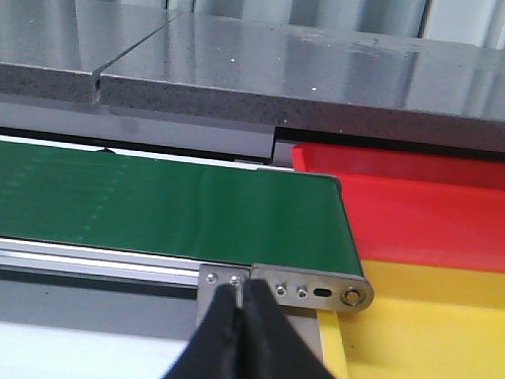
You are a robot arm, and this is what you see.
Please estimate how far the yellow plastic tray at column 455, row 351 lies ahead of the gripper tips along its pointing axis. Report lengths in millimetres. 204
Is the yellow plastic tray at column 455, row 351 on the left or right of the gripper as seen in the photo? right
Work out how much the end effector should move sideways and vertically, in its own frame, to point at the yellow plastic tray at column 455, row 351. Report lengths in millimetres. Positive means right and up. (154, -170)
